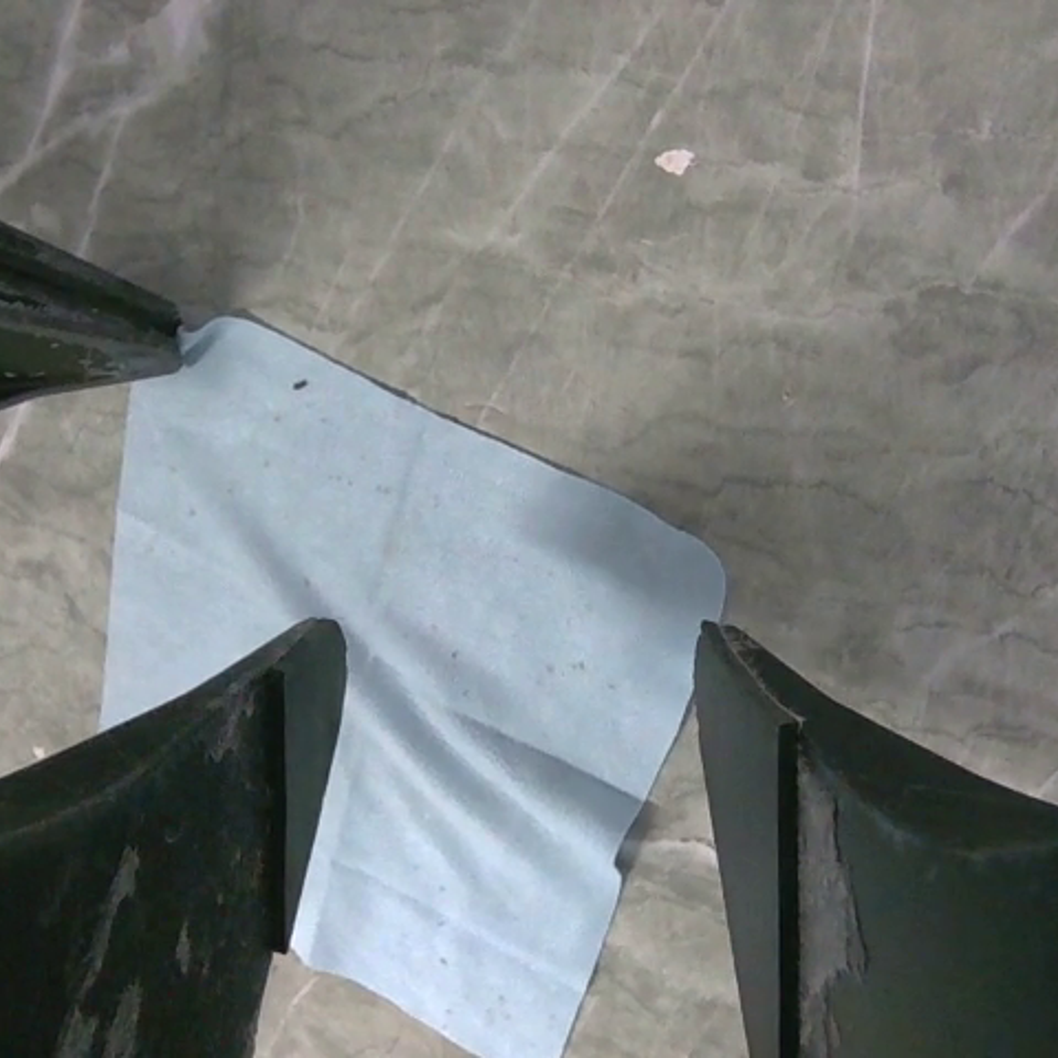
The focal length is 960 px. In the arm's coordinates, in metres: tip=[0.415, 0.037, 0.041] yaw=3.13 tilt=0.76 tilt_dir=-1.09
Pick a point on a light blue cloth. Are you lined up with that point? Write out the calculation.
Light blue cloth: at (521, 596)
Where the gripper would land if it went straight down: (590, 595)
Error right in the image ~ -0.014 m
Error up in the image ~ -0.001 m
Image right, in the arm's axes = (cos(yaw), sin(yaw)) = (cos(3.13), sin(3.13)) = (-1.000, 0.012)
Image up, in the arm's axes = (-sin(yaw), cos(yaw)) = (-0.012, -1.000)
Move = error right * image right + error up * image up = -0.014 * (-1.000, 0.012) + (-0.001) * (-0.012, -1.000) = (0.014, 0.001) m
Target = tip + move = (0.415, 0.037) + (0.014, 0.001) = (0.429, 0.038) m
Length of the move = sqrt(0.014**2 + 0.001**2) = 0.014 m
Lined up (within 0.02 m)? 0.014 < 0.02, so yes
